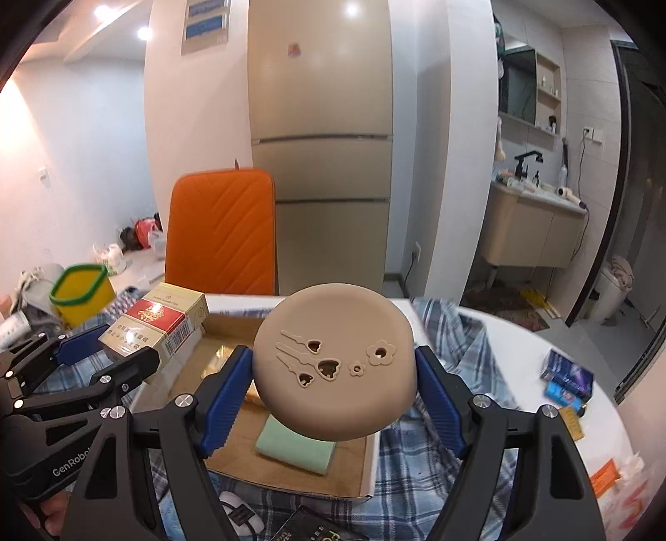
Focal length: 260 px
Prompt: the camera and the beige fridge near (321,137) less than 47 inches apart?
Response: yes

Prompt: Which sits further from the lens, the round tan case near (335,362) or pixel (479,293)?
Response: Probably pixel (479,293).

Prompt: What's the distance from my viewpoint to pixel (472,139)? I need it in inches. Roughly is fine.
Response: Roughly 32 inches.

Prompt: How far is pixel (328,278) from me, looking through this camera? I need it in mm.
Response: Its depth is about 1112 millimeters.

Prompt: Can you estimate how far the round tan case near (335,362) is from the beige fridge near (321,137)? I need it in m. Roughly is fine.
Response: It's about 0.87 meters.

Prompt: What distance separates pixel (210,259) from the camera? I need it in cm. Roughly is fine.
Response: Looks like 60 centimeters.

